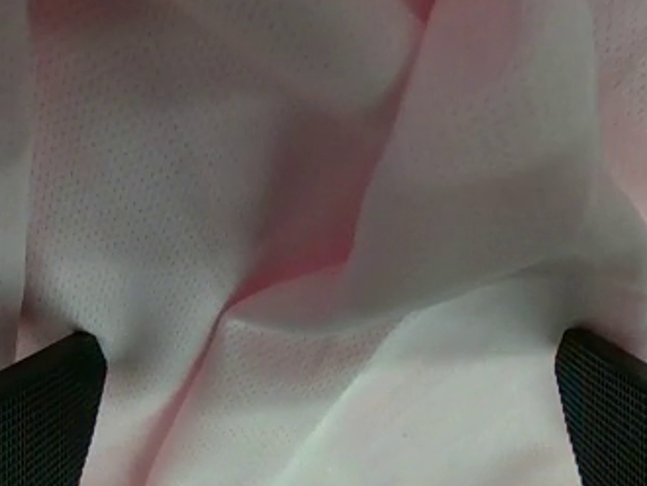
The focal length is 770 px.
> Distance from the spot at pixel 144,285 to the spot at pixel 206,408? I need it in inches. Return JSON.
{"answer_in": 1.2}
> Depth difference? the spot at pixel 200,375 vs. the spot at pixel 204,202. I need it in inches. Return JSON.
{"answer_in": 0.9}
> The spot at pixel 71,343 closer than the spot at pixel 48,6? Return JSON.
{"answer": false}
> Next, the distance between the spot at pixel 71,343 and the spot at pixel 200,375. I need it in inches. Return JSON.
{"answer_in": 0.9}
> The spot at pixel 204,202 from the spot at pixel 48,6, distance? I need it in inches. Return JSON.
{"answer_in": 1.4}
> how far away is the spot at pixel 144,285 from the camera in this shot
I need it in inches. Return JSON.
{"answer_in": 5.1}
